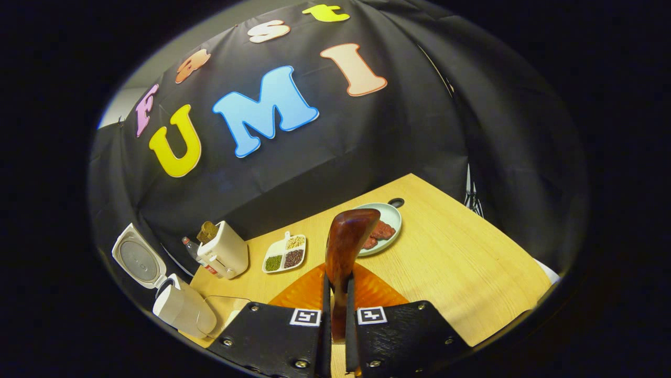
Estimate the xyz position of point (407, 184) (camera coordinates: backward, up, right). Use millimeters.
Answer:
(-558, 29, 246)

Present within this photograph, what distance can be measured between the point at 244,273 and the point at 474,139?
1.03 metres

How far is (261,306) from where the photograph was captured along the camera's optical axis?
0.205 feet

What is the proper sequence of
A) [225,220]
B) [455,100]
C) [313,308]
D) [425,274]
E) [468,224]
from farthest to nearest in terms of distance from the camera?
[225,220] > [455,100] > [468,224] > [425,274] > [313,308]

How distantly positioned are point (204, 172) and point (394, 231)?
28.86 inches

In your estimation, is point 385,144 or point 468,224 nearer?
point 468,224

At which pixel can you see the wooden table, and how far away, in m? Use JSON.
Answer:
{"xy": [451, 258], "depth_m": 0.247}

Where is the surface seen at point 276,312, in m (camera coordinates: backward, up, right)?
(-0.060, -0.069, -0.031)

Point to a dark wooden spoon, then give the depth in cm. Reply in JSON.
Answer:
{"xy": [347, 239], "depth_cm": 9.1}

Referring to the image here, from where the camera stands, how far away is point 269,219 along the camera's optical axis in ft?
2.11

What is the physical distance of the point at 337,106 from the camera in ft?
1.66

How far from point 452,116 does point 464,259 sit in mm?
600

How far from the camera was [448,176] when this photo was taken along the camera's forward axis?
1.971 feet

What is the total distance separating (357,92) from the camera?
487 millimetres

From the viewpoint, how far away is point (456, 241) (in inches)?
10.64

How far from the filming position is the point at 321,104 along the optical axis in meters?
0.50

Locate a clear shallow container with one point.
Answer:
[223, 314]

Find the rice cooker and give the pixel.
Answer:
[180,313]

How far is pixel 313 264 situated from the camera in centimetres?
40.8

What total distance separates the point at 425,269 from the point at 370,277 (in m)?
0.23

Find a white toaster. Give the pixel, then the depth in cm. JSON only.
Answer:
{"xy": [227, 253], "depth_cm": 43.5}
